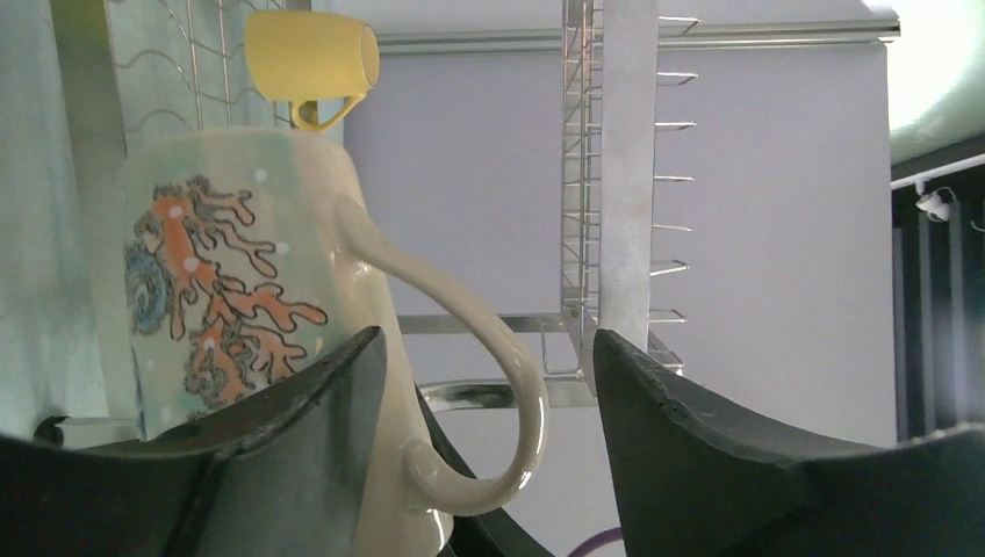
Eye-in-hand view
### Using a depth slice that isolates whichever of the glossy patterned mug at pixel x=258, y=250 and the yellow cup at pixel x=313, y=51 is nearer, would the slice contain the yellow cup at pixel x=313, y=51?
No.

### Pulling the glossy patterned mug at pixel x=258, y=250 toward the side edge of the photo it's farthest from: left or right?
Right.

